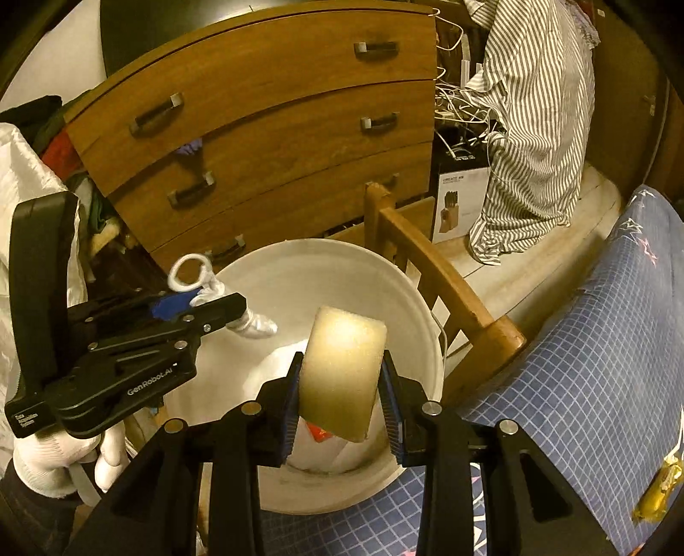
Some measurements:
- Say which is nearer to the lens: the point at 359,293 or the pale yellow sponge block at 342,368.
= pale yellow sponge block at 342,368
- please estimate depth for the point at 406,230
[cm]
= 25.3
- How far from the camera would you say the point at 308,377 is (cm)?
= 11.5
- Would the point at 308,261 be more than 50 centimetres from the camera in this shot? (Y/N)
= N
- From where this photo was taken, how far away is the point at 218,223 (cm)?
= 47.2
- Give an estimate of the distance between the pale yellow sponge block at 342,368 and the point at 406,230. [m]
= 0.181
